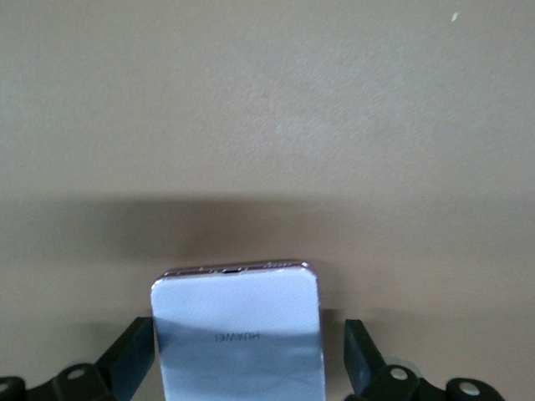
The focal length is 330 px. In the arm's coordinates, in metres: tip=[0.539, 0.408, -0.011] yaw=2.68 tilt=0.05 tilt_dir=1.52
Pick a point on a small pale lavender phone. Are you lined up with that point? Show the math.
Small pale lavender phone: pixel (238, 335)
Spot straight below the gripper: (249, 326)
Error right in the picture ≈ -0.004 m
Error up in the picture ≈ 0.009 m (measured parallel to the ground, though from here the point appears below the landing spot)
Picture right, in the arm's axes = (cos(yaw), sin(yaw)) = (cos(2.68), sin(2.68)) = (-0.895, 0.445)
Picture up, in the arm's axes = (-sin(yaw), cos(yaw)) = (-0.445, -0.895)
Move = error right × picture right + error up × picture up = -0.004 × (-0.895, 0.445) + 0.009 × (-0.445, -0.895) = (0.000, -0.010) m
Goal = tip + move = (0.539, 0.408) + (0.000, -0.010) = (0.539, 0.398) m
Distance to move = √(0.000² + (-0.010)²) = 0.010 m
Lined up (within 0.02 m)? 0.010 < 0.02, so yes
